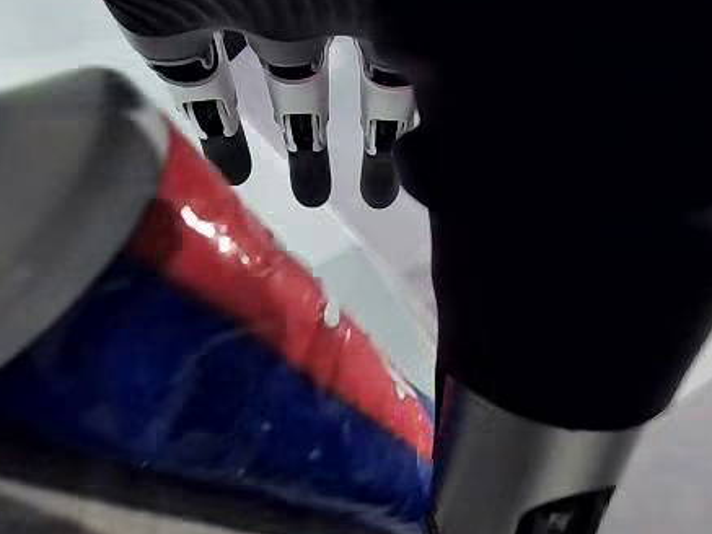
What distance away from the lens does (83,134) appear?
72 mm

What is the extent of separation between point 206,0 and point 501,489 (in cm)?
9.2

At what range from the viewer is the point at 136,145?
0.245 feet

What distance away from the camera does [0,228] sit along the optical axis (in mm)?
68

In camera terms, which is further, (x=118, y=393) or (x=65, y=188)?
(x=118, y=393)

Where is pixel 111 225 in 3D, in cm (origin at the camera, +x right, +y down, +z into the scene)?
(-3.4, -0.6, 7.3)

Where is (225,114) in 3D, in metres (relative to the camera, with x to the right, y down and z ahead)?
(-0.038, -0.045, 0.149)

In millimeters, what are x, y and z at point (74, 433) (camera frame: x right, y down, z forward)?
(-45, 27, 84)

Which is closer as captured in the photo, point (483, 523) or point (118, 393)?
point (483, 523)

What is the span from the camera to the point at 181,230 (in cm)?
8.0

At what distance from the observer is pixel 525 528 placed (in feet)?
0.253

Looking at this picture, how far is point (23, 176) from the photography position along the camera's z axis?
70 mm

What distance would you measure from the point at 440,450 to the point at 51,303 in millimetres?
63

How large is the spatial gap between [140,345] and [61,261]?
17 mm

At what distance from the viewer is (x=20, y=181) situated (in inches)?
2.73

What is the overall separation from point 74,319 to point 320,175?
12.1cm

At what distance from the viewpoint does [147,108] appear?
0.078 m

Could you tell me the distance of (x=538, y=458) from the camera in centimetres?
6.8

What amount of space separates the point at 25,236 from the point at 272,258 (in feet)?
0.124
